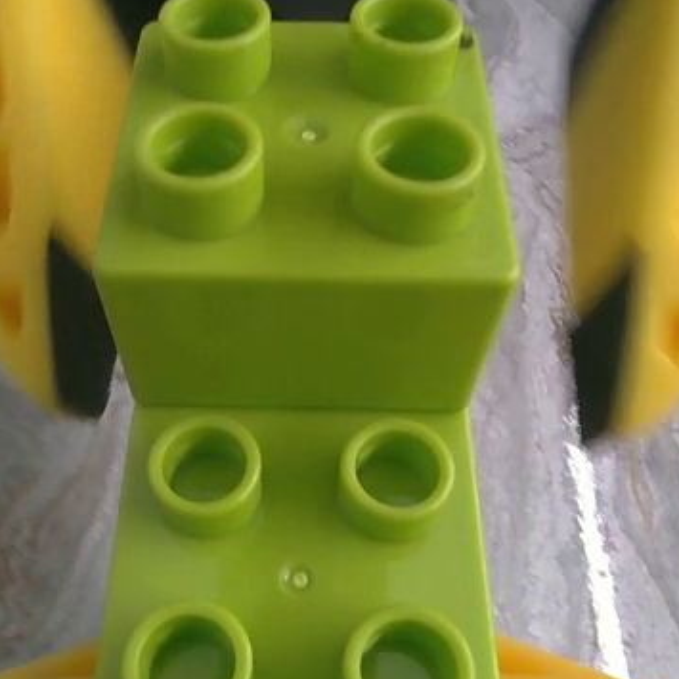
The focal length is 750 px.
The estimated width of the green brick at x=261, y=287 is 3.2 centimetres.
Measured from the camera, the green brick at x=261, y=287 is 5.6 centimetres away.
